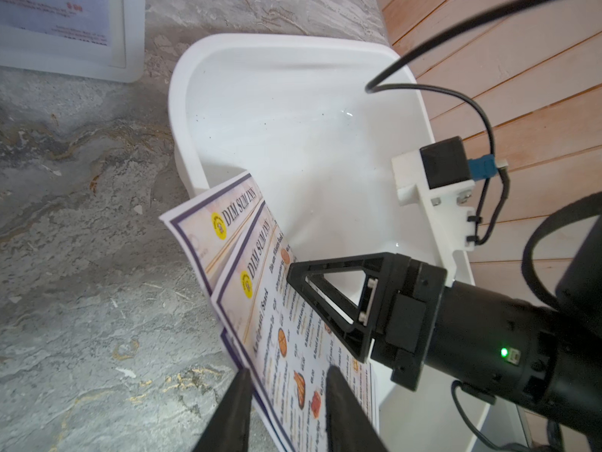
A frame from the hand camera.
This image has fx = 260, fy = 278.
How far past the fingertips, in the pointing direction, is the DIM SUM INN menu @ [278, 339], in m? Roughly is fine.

That'd be 0.04 meters.

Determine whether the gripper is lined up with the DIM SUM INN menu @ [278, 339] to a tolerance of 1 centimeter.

No.

